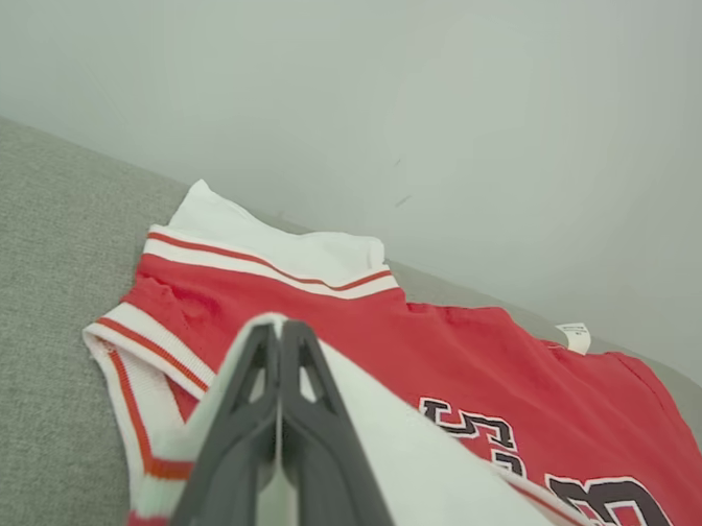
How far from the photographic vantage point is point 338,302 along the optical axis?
0.928 feet

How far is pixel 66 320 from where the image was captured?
0.562ft

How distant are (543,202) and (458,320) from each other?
343 mm

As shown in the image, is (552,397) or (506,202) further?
(506,202)

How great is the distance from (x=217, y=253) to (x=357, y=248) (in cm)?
12.1

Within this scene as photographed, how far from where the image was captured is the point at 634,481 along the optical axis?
29.9 centimetres

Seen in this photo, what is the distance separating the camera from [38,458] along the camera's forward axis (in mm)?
129

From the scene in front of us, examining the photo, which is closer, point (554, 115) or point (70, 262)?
point (70, 262)

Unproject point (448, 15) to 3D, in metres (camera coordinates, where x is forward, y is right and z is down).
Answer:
(0.475, 0.084, -0.219)

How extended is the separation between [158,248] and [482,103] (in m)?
0.41

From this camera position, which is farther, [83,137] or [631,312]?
[631,312]

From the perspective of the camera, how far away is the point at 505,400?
0.29 meters

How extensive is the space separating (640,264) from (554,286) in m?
0.12

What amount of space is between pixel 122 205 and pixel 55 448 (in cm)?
15.4

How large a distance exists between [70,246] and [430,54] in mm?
390

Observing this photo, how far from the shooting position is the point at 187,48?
0.42 metres

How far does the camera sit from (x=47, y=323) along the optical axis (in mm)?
166

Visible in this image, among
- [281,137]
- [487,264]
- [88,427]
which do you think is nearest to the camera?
[88,427]

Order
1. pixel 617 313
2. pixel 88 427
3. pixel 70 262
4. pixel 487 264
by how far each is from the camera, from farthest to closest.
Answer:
pixel 617 313 > pixel 487 264 > pixel 70 262 > pixel 88 427

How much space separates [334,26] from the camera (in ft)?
1.48

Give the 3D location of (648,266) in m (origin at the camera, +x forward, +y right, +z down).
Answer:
(0.747, 0.397, 0.006)

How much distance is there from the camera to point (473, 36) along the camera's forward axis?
0.49 meters

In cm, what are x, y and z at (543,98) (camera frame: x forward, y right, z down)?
(55.1, 19.1, -16.5)
